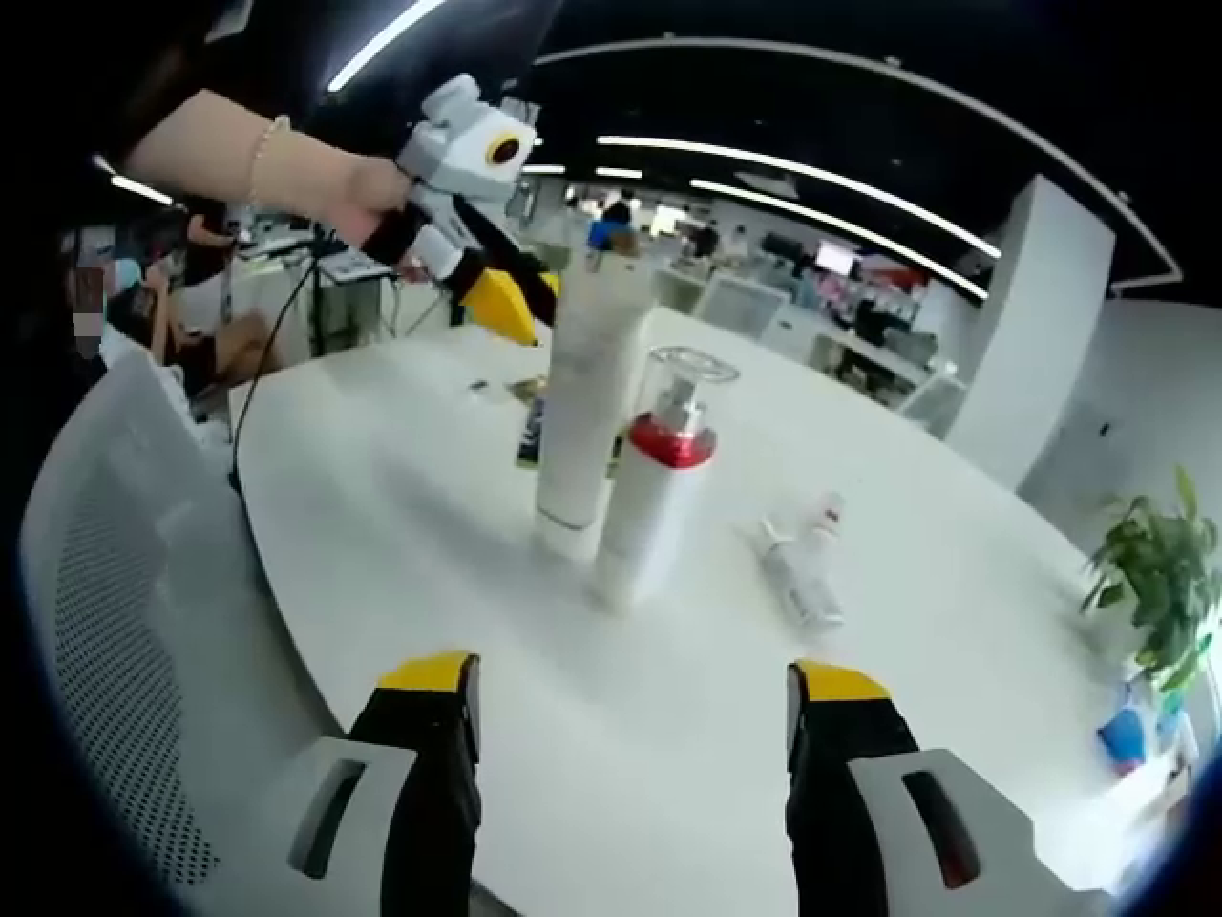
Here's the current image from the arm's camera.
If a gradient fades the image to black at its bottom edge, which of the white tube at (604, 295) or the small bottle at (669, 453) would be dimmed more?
the small bottle
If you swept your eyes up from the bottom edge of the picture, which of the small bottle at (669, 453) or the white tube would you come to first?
the small bottle
